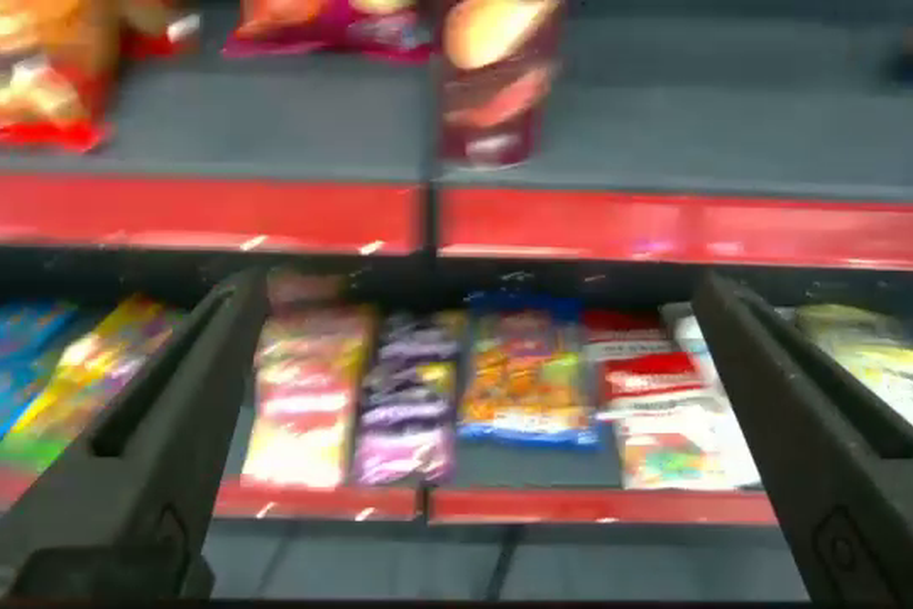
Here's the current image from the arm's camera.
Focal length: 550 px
Side to side, the width of the packets is about 11.7 centimeters.
A string stretched from the maroon can to the packets would measure 46.0 centimeters.
